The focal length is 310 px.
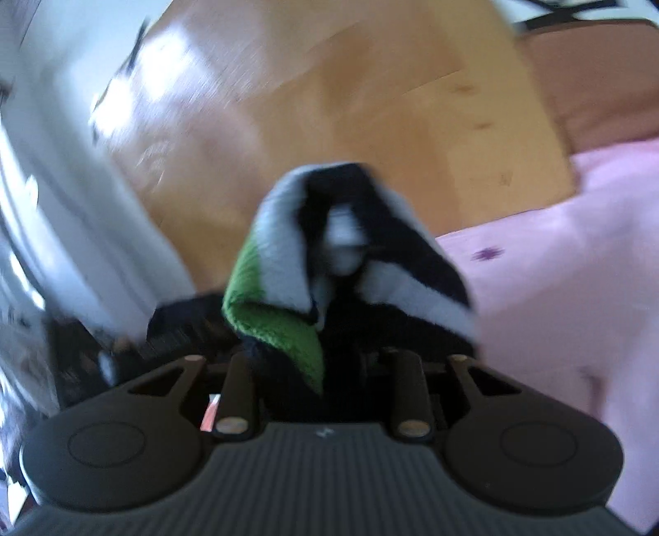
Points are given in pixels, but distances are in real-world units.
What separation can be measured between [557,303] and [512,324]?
0.04m

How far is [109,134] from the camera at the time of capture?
484 mm

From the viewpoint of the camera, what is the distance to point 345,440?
0.177 feet

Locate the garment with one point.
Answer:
(350, 264)

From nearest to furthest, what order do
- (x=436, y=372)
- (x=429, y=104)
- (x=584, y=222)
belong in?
(x=436, y=372)
(x=584, y=222)
(x=429, y=104)

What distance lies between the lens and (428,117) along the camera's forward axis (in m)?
0.34

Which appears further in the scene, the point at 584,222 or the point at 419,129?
the point at 419,129

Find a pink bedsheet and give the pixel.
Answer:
(569,297)

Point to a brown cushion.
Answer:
[593, 83]

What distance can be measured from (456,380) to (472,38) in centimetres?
38.5

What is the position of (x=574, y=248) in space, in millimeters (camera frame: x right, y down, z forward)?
(232, -24, 220)

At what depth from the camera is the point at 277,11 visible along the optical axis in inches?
11.81

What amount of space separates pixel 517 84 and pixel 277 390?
402mm

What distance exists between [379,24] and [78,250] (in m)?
0.81

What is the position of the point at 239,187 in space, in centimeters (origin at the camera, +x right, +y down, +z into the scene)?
(-14.9, -14.5, 48.8)

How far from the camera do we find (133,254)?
0.66m

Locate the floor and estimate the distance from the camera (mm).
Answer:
(330,103), 367 mm

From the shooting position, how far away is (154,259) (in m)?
0.64

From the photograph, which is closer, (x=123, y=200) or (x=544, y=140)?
(x=544, y=140)

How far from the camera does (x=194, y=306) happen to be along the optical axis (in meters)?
0.46

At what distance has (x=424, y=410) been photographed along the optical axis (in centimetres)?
6.2
